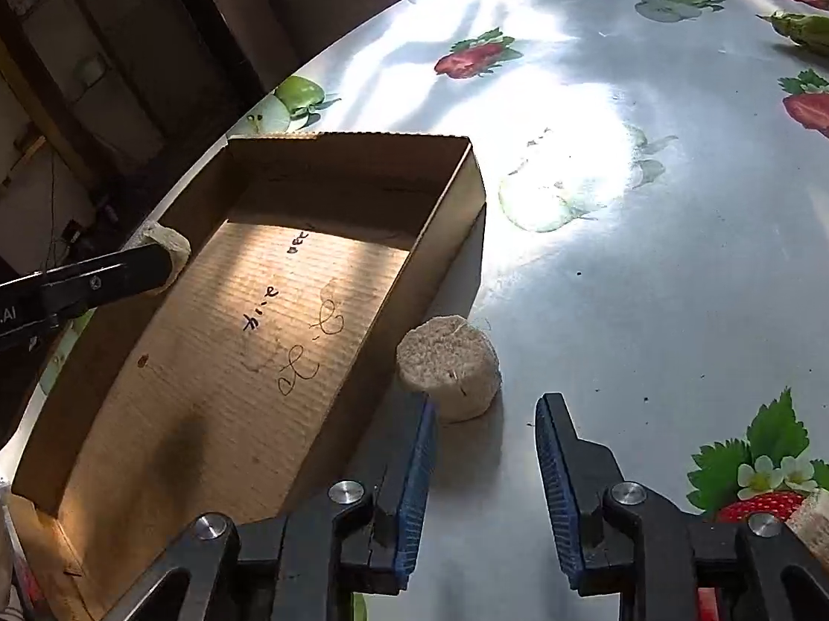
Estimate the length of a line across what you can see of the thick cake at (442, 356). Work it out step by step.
Real span ≈ 3.8 cm
Edges: (413, 329), (492, 405)
Span in pixels = √((492 - 413)² + (405 - 329)²) = 110 px
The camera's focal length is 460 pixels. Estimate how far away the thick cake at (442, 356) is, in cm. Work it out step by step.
Distance from the camera = focal length · real span / span in pixels = 460 · 3.8 / 110 = 15.9 cm
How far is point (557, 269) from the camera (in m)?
0.19
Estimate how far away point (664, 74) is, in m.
0.27
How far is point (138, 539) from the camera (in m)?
0.15
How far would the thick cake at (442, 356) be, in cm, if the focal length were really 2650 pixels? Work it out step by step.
Distance from the camera = focal length · real span / span in pixels = 2650 · 3.8 / 110 = 91.5 cm
